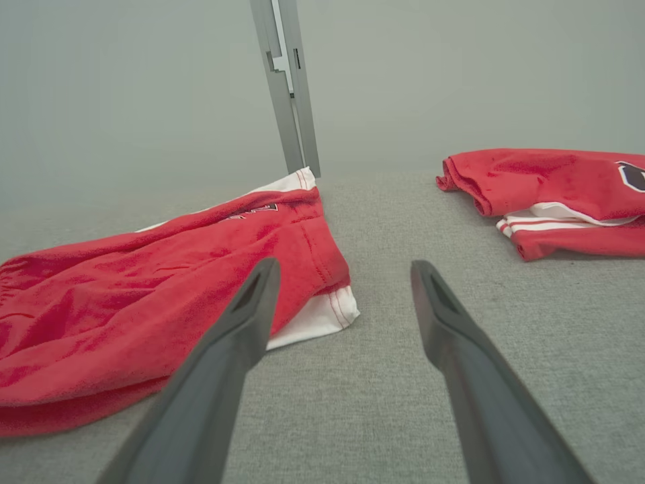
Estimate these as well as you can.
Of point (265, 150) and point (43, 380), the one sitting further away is point (265, 150).
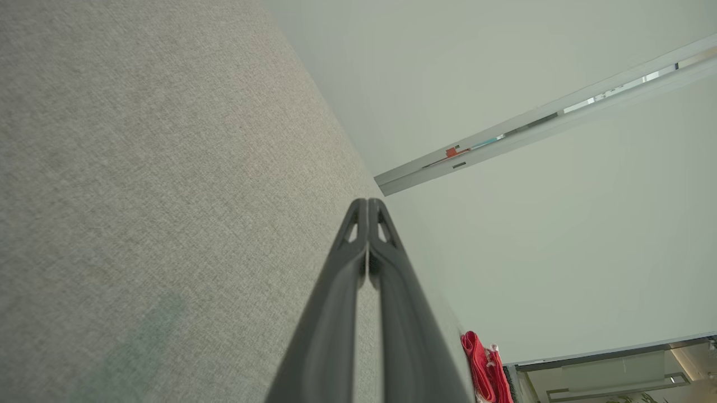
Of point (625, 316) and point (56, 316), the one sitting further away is point (625, 316).
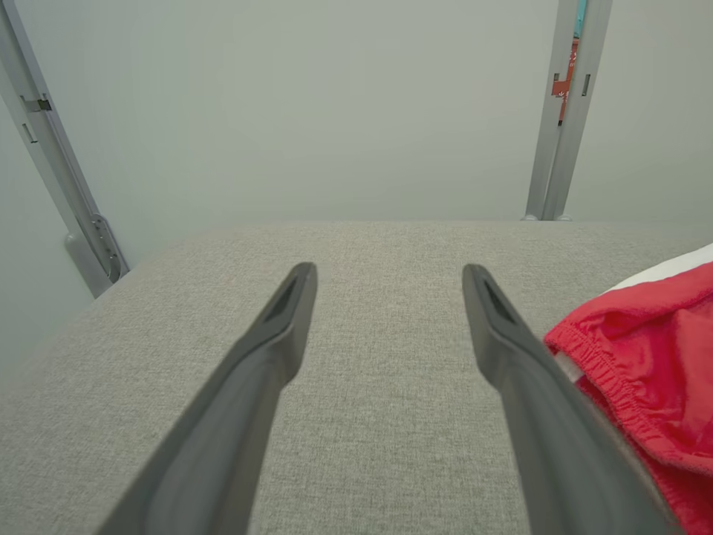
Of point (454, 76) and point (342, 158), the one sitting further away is point (342, 158).
